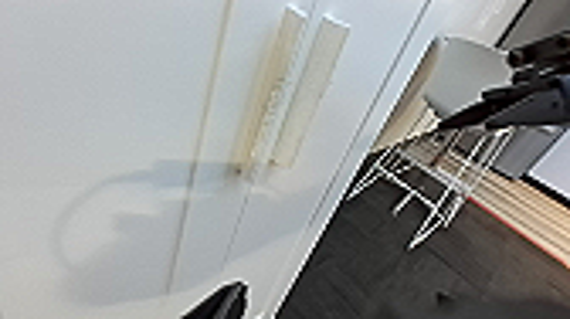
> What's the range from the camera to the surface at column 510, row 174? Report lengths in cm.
Approx. 316.6 centimeters
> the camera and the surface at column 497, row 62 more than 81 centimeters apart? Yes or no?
Yes
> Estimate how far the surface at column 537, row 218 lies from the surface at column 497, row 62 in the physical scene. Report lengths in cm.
Approx. 197.8 centimeters
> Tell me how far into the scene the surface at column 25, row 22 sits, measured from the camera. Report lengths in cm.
Approx. 18.7 centimeters
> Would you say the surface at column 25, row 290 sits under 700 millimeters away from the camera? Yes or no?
Yes
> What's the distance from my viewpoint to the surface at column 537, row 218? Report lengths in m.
Approx. 2.618 meters
